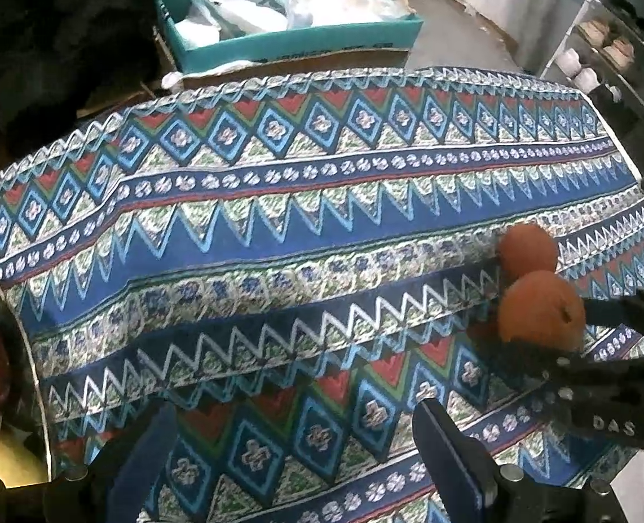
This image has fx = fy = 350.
**Question:** Is point <445, 443> at a shallower depth than point <400, 208>?
**Answer:** yes

**Question:** Which has the lower depth value, point <309, 256> or point <122, 458>?
**Answer:** point <122, 458>

**Question:** What's the distance from my viewpoint to point <260, 248> (inches)? Number only.
**Answer:** 8.1

**Question:** What distance separates point <508, 439> from the camera (inches)? Number only.
**Answer:** 7.0

**Question:** Give me the depth of point <16, 279>. Use inches. Number only.
**Answer:** 7.3

**Question:** Find the real distance, not the image one, between point <122, 458> and point <309, 256>. Use inches. Number only.
**Answer:** 6.3

